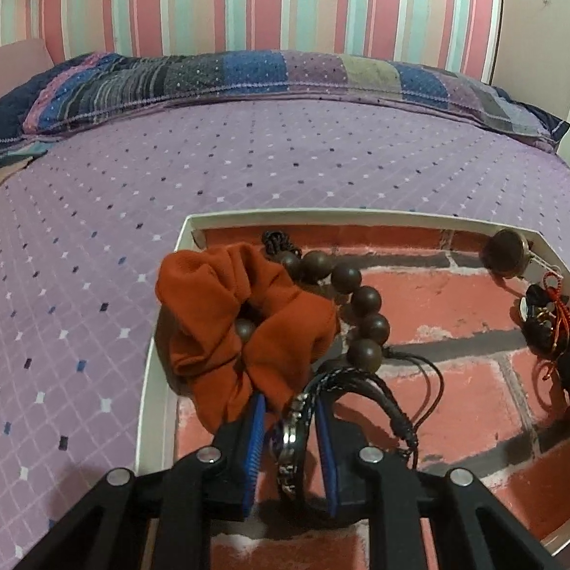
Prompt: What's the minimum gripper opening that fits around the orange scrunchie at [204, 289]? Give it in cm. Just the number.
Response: 7.3

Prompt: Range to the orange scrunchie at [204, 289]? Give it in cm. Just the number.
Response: 11.2

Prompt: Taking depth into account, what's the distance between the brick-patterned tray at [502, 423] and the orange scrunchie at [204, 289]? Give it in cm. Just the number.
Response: 17.7

